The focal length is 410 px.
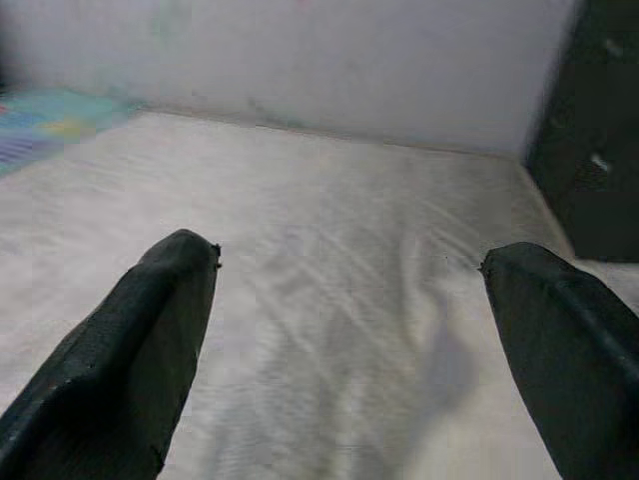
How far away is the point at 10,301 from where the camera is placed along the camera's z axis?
60.3 centimetres

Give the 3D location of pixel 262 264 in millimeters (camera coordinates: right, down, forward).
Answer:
(-103, 50, 712)

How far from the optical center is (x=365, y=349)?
1.869 ft

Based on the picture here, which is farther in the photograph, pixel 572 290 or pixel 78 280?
pixel 78 280

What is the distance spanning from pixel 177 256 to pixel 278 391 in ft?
1.518

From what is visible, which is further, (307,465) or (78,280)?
(78,280)

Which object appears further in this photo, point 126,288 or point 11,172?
point 11,172

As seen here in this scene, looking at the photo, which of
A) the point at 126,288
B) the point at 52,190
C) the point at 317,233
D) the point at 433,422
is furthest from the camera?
the point at 52,190

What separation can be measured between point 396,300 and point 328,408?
22.6cm

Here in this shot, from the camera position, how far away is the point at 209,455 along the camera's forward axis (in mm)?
432

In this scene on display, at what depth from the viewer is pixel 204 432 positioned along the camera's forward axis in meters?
0.453

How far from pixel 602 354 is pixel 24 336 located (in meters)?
0.671

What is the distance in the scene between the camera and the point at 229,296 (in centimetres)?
63.9

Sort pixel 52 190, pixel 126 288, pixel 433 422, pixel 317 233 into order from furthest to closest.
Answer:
1. pixel 52 190
2. pixel 317 233
3. pixel 433 422
4. pixel 126 288

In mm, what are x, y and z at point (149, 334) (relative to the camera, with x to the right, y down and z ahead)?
(-26, 15, 63)

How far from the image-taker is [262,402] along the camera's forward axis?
0.489 metres

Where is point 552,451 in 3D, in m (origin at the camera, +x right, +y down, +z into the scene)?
(0.043, 0.040, 0.076)

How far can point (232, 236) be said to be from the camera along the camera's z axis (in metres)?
0.777

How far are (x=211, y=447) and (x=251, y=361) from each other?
0.120 meters

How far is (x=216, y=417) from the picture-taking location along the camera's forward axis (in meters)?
0.468

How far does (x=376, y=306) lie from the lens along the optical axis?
642mm

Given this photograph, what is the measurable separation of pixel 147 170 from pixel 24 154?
333mm

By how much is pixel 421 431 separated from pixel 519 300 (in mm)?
319
